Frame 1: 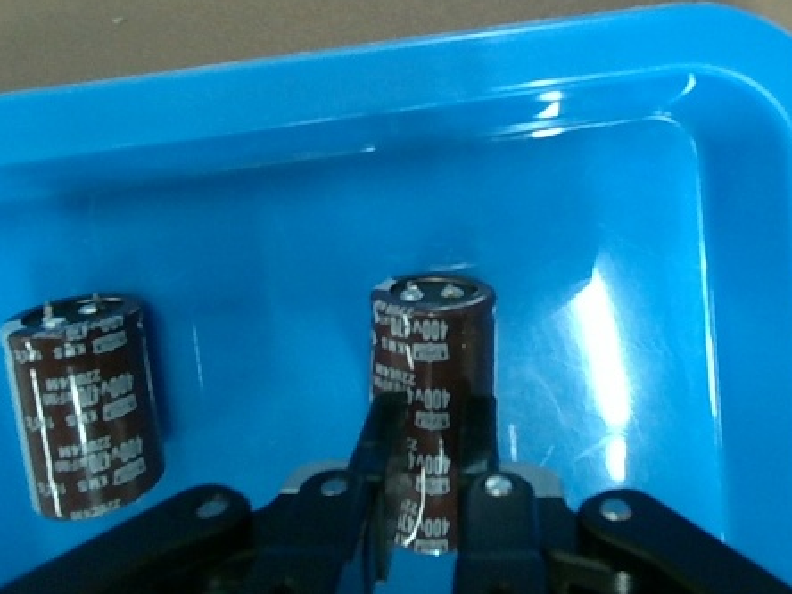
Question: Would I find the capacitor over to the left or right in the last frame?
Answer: Left.

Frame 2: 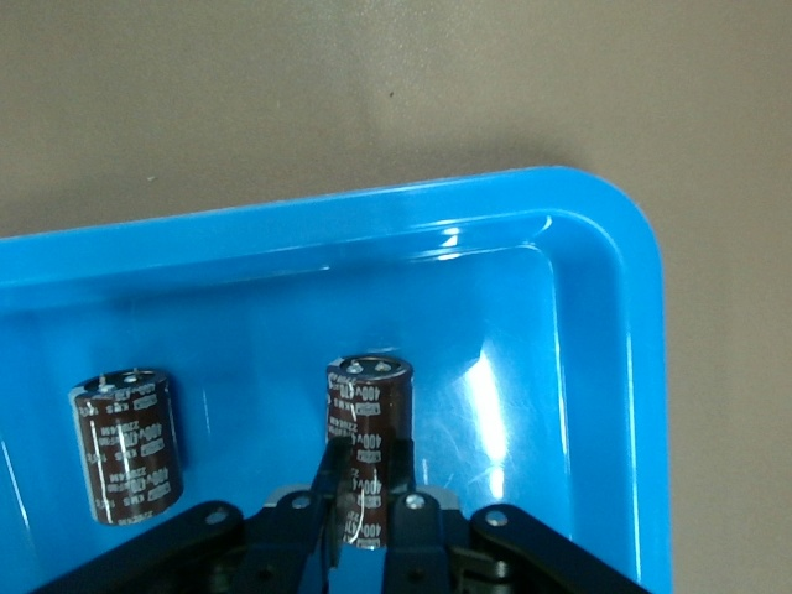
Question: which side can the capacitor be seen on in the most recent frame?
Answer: Left.

